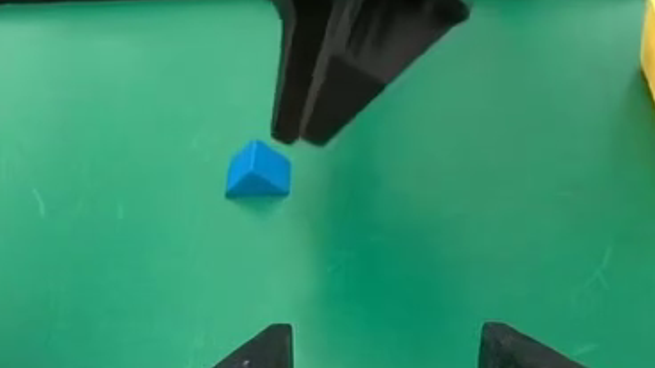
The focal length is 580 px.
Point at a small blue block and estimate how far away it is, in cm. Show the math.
Position in the image: (260, 173)
Edge pixels: (228, 170), (291, 170)
Size in pixels = 291 − 228 = 63 px
Actual size ≈ 3.8 cm
Depth = focal length × actual size ÷ size in pixels = 580 × 3.8 ÷ 63 = 35.0 cm
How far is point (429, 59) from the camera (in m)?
0.429
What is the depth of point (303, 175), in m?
0.364
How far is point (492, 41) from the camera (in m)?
0.436
